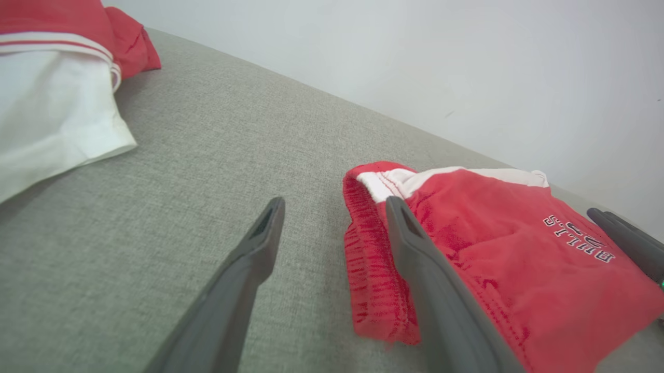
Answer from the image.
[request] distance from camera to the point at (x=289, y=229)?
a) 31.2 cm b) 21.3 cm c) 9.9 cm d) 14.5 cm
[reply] d
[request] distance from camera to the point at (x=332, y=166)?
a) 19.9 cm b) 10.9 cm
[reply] a
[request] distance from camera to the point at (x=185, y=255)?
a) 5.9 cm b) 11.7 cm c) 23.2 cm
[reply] b
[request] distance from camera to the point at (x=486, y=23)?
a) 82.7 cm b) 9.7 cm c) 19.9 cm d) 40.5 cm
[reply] d
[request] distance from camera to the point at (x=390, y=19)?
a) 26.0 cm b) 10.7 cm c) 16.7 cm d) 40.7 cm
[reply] d
